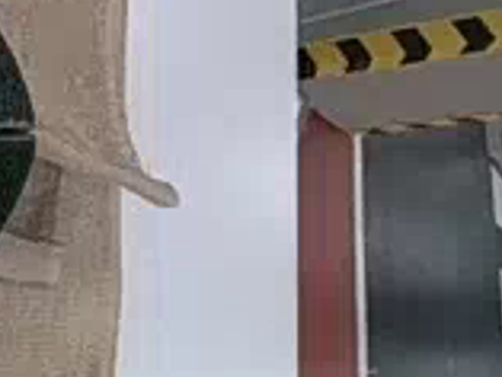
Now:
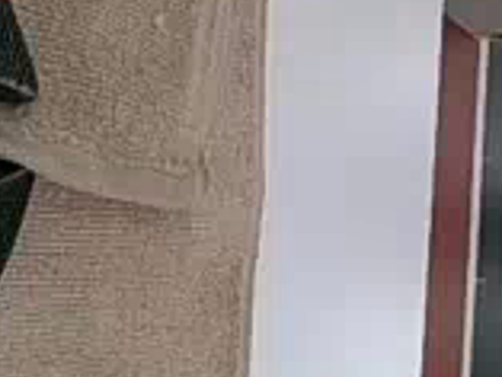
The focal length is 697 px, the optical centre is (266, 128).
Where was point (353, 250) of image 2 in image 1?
[221, 357]
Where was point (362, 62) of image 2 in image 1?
[222, 173]
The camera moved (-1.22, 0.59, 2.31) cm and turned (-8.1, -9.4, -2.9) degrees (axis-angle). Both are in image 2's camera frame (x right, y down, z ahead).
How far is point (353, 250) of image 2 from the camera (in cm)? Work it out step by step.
In image 1: (221, 357)
Lens distortion: small
With the camera's turn undone = (221, 357) rotated by (8.1, 9.4, 2.9) degrees = (327, 253)
Disparity in x = 327 - 353 = -26 px
Pixels from centre = 327 - 266 = 61 px
Depth = (focal length * move right - pixels from centre * move ahead) / disparity = (697 * (-1.22) - 61 * 2.31) / (-26) = (-850.34 - 140.91) / (-26) = -991.25 / (-26) = 38.1 cm
